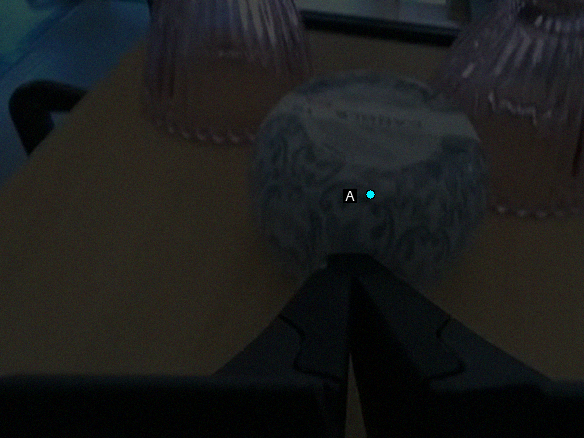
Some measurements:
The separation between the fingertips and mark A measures 2 cm.
